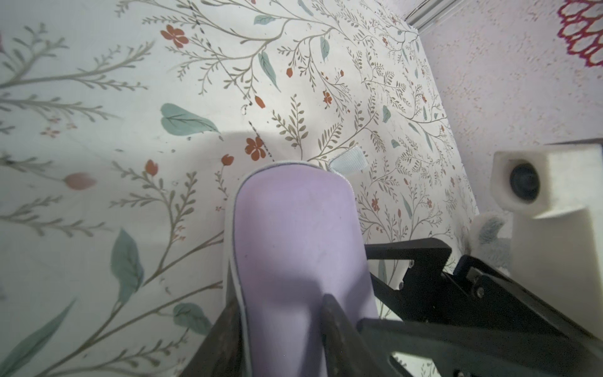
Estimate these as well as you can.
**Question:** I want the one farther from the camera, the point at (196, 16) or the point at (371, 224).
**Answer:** point at (371, 224)

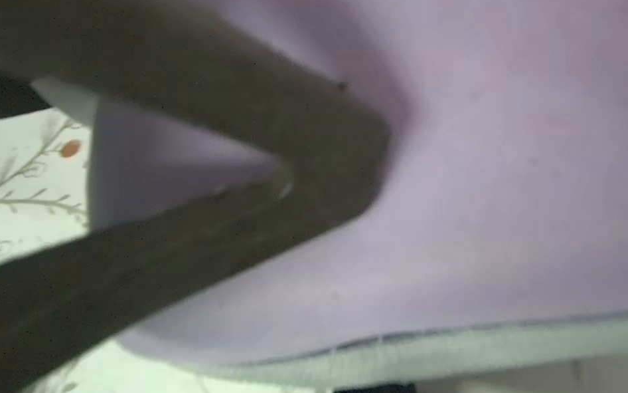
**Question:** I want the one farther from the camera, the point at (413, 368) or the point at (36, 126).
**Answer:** point at (36, 126)

